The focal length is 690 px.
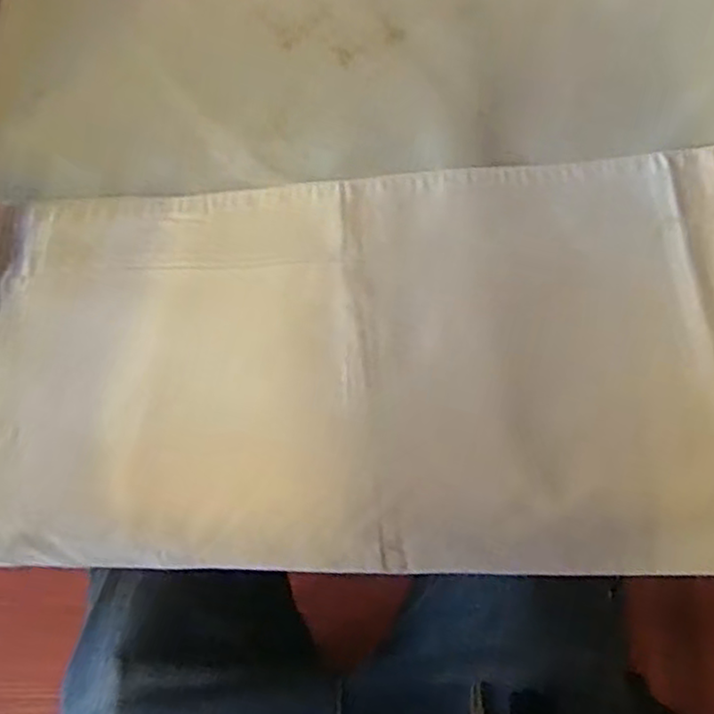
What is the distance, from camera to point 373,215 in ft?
1.410

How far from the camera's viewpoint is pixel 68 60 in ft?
1.588

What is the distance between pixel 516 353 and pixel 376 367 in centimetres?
8.1

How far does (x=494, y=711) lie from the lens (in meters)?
0.498

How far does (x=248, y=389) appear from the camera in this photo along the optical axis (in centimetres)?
40.0

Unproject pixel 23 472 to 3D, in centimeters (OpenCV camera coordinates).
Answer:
(-18.4, 6.5, 39.0)

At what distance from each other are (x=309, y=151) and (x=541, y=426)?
0.745 feet

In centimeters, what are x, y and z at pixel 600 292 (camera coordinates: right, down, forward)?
(14.6, -3.8, 41.0)

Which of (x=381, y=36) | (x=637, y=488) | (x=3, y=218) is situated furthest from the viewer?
(x=381, y=36)

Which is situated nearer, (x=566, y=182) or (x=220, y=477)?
(x=220, y=477)

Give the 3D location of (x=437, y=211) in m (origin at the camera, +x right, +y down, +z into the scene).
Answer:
(0.050, -0.090, 0.429)

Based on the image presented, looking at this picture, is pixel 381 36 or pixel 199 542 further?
pixel 381 36

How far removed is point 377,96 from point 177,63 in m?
0.140

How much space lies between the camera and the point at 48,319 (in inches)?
16.38

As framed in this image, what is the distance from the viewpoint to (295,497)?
0.389 m

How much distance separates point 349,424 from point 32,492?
0.181m

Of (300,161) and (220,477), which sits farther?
(300,161)

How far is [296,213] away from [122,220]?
0.108 meters

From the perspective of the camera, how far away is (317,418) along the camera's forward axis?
1.293ft

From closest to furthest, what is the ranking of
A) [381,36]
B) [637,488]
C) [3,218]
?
[637,488] < [3,218] < [381,36]

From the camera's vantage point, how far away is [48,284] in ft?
1.383

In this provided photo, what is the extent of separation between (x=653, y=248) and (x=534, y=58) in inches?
6.12

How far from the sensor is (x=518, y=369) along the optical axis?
0.398 metres
